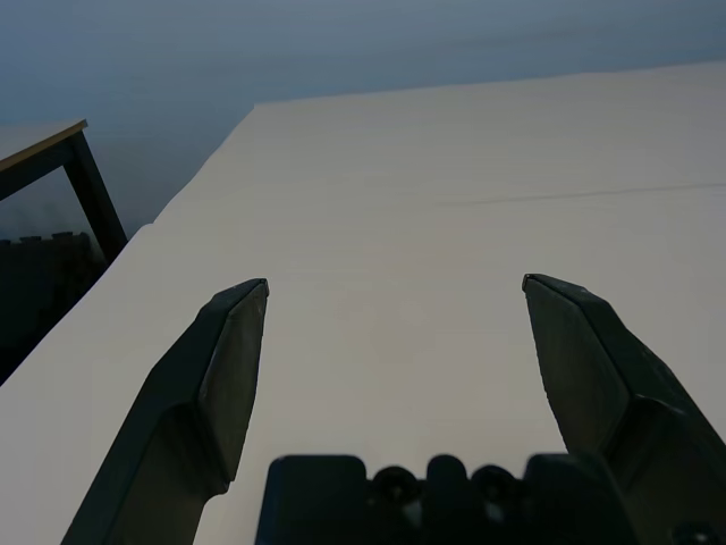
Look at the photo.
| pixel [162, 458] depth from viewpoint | 7.3cm |
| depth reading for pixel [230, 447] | 9.0cm |
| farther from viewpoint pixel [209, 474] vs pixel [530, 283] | pixel [530, 283] |
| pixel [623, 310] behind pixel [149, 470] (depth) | 21.2cm |
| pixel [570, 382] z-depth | 9.6cm |
